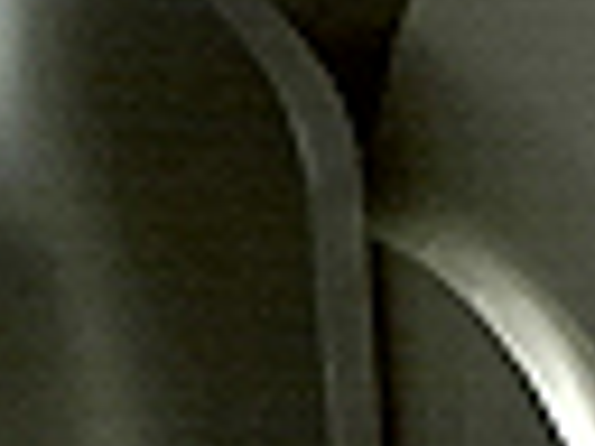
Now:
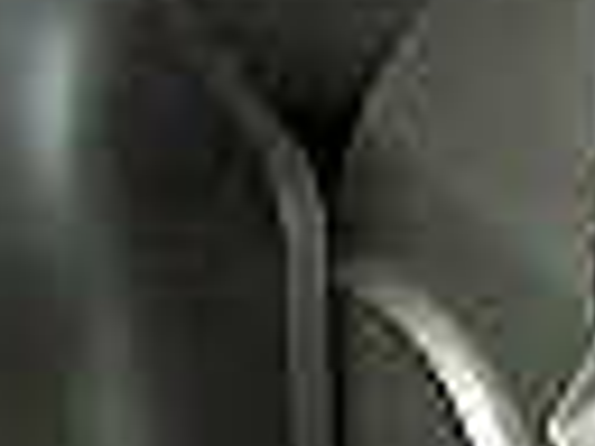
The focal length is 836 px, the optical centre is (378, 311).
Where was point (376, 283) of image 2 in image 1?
[433, 246]
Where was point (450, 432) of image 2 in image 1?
[538, 443]
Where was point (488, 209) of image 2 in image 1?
[587, 133]
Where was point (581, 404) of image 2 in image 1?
out of view
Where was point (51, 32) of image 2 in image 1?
out of view
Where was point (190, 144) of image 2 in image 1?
[179, 65]
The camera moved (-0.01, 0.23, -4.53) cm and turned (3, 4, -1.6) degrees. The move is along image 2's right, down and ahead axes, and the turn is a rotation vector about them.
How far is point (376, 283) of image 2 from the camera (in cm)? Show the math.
Same point in image 1: (433, 246)
Lens distortion: small
Without the rotation = (433, 246) rotated by (-3, -4, 1.6) degrees = (376, 291)
Shift in y = 291 - 283 = 8 px, too small to triangulate
Depth by eye: about 18.1 cm
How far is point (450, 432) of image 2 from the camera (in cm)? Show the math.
Same point in image 1: (538, 443)
Lens distortion: small
Without the rotation = (538, 443) rotated by (-3, -4, 1.6) degrees = (475, 490)
Shift in y = 490 - 432 = 58 px
Pixels from centre = 490 - 311 = 179 px
Depth = (focal length * move down - pixels from centre * move ahead) / shift = (836 * 0.23 - 179 * (-4.53)) / 58 = (192.28 - (-810.87)) / 58 = 1003.15 / 58 = 17.3 cm
